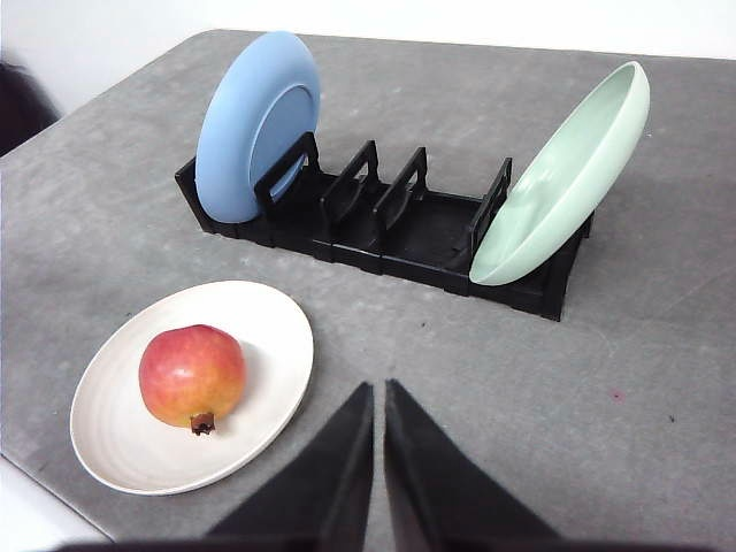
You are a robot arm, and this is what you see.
Q1. Width of the red fruit please. (in meters) Reply in plain English.
A1. It's about 0.08 meters across.

Q2. How far is the red fruit at <192, 365> from the blue plate at <265, 104>? (in meters) Reply in plain English.
A2. 0.24 meters

Q3. What's the real length of the blue plate at <265, 104>, longest dimension? (in meters) Reply in plain English.
A3. Looks like 0.18 meters.

Q4. How far back from the lens is the pale green plate at <610, 137>? (in meters) Reply in plain English.
A4. I'd say 0.32 meters.

Q5. What distance is the red fruit from the camera at? (in meters) Reply in plain English.
A5. Its depth is about 0.38 meters.

